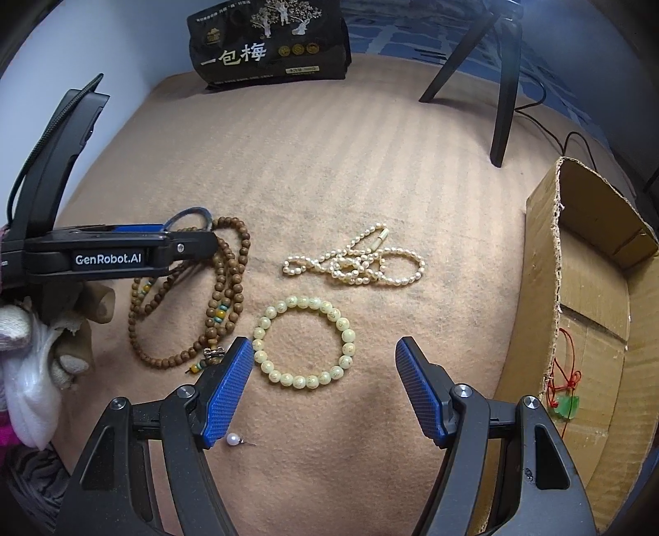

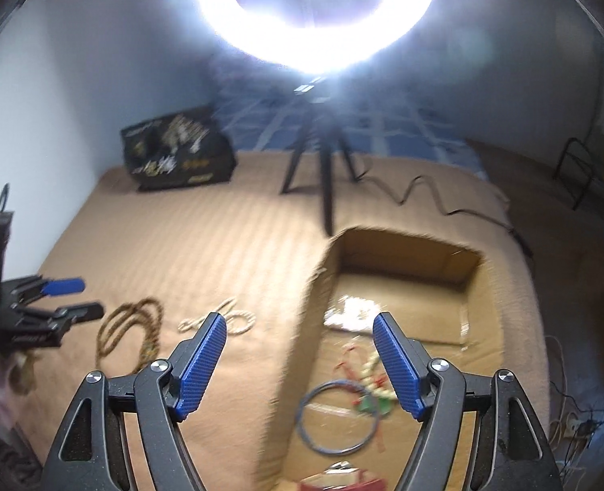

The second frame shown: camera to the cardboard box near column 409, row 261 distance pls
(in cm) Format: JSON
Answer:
{"answer_cm": 25.5}
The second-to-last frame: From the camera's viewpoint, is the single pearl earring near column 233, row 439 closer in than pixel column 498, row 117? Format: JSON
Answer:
{"answer": true}
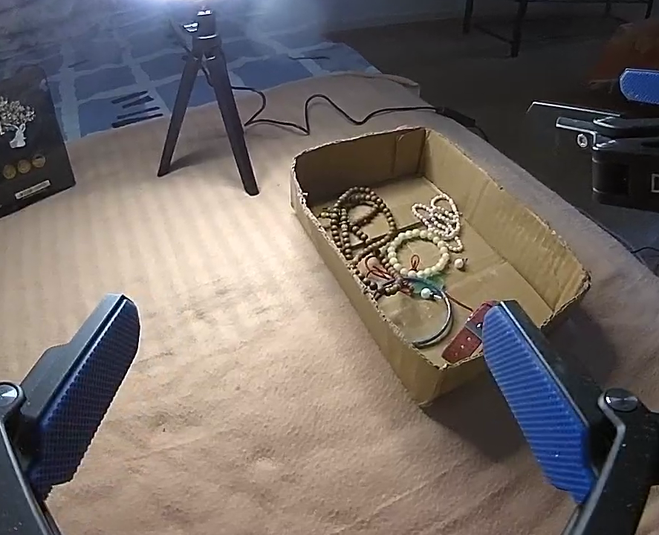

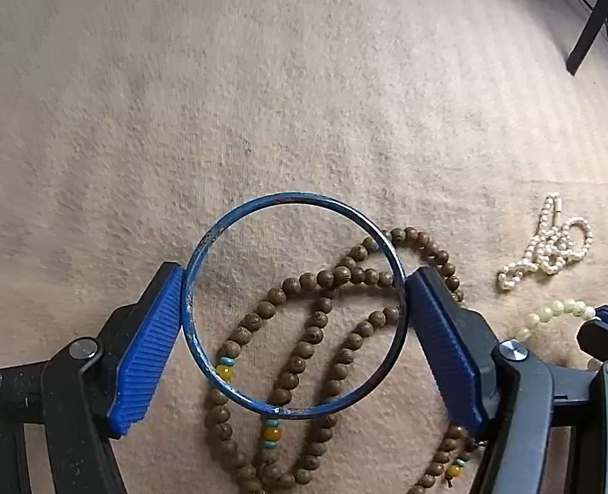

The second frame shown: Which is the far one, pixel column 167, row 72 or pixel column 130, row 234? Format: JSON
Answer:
{"answer": "pixel column 167, row 72"}
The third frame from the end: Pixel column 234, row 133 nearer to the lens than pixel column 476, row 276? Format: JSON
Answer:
{"answer": false}
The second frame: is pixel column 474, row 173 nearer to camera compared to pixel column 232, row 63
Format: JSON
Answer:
{"answer": true}
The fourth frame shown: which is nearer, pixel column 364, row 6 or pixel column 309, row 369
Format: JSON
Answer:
{"answer": "pixel column 309, row 369"}
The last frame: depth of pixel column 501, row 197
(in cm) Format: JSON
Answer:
{"answer_cm": 19.2}
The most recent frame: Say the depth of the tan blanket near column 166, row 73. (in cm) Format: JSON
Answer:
{"answer_cm": 15.3}
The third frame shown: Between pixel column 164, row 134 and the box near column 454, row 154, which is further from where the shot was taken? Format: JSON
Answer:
{"answer": "pixel column 164, row 134"}
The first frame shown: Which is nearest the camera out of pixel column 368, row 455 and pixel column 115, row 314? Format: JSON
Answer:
{"answer": "pixel column 368, row 455"}
